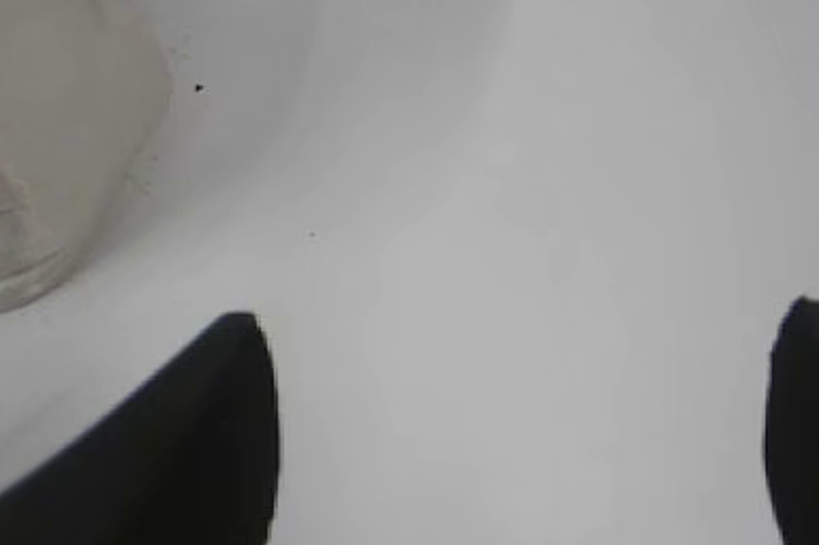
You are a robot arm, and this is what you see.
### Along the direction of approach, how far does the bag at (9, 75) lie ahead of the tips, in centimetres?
21.0

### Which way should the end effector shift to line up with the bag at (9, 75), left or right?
left

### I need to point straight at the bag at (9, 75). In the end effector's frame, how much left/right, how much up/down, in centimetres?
15.4 left, then 3.2 down

